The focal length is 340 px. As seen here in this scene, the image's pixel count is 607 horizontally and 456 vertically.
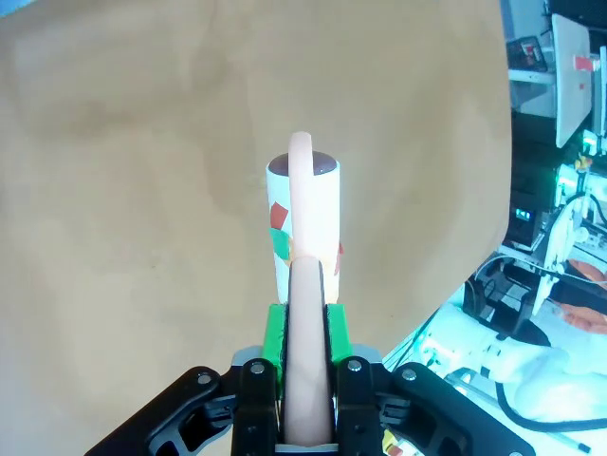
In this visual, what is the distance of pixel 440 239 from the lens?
0.550 meters

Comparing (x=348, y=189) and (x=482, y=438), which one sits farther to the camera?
(x=348, y=189)

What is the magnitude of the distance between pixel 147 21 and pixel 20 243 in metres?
0.200

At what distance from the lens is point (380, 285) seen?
18.89 inches

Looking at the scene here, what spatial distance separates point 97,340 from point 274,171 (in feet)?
0.756

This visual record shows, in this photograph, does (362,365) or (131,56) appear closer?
(362,365)

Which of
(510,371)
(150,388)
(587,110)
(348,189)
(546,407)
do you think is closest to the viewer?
(150,388)

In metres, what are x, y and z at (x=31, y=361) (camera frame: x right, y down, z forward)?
(-0.243, 0.115, 0.224)

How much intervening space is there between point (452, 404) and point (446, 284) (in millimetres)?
580

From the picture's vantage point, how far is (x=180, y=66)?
9.54 inches

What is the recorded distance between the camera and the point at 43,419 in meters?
0.237

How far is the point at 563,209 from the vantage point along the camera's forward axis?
140.0 centimetres

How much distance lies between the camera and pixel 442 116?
463 mm

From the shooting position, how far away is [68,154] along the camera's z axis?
8.34 inches

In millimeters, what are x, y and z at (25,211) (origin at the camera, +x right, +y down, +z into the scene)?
(-211, -17, 201)

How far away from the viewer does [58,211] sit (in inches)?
8.58

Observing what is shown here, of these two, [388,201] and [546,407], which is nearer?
[388,201]

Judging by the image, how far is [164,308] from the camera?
294mm

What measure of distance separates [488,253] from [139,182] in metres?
0.729

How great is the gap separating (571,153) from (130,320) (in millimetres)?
1973

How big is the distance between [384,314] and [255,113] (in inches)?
14.13

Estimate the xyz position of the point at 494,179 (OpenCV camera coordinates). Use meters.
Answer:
(0.401, -0.113, 0.635)

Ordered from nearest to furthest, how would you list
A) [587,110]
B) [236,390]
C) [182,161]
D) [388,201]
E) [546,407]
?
[236,390], [182,161], [388,201], [546,407], [587,110]
